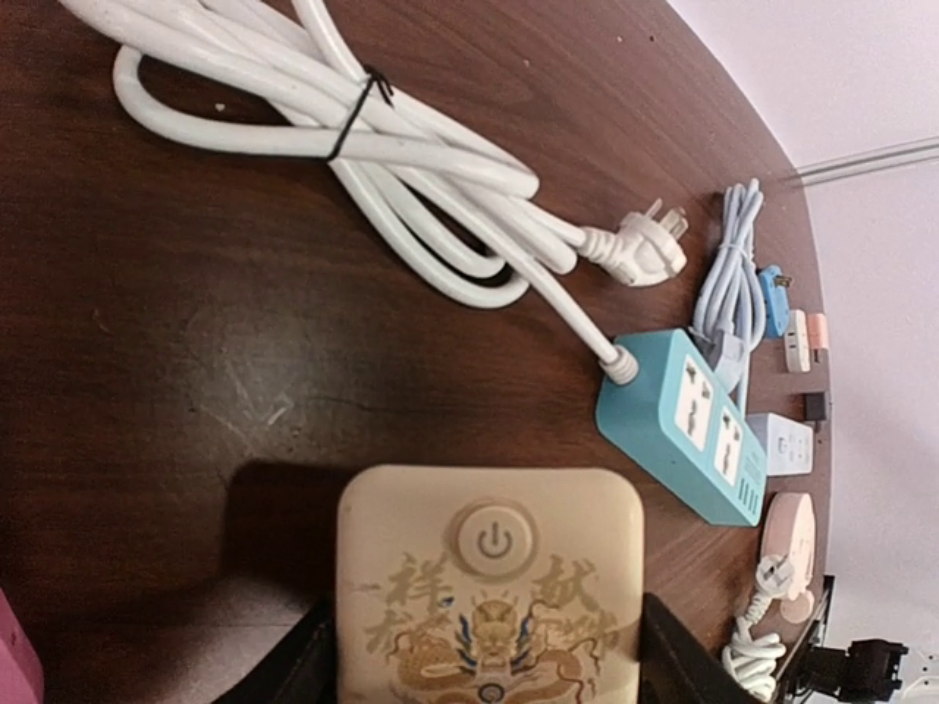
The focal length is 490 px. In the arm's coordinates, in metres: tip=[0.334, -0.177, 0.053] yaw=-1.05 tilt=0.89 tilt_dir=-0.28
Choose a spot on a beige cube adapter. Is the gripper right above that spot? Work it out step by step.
Beige cube adapter: pixel (490, 585)
Where the gripper would land: (487, 622)
Offset right in the image ~ -0.011 m
Offset up in the image ~ 0.013 m
Image right, in the arm's axes = (cos(yaw), sin(yaw)) = (cos(-1.05), sin(-1.05)) = (0.498, -0.867)
Image up, in the arm's axes = (-sin(yaw), cos(yaw)) = (0.867, 0.498)
Move = offset right * image right + offset up * image up = -0.011 * (0.498, -0.867) + 0.013 * (0.867, 0.498) = (0.006, 0.016) m
New position = tip + move = (0.334, -0.177) + (0.006, 0.016) = (0.340, -0.161) m
Distance to move = sqrt(0.006**2 + 0.016**2) = 0.017 m
Lined up (within 0.02 m)? 0.017 < 0.02, so yes
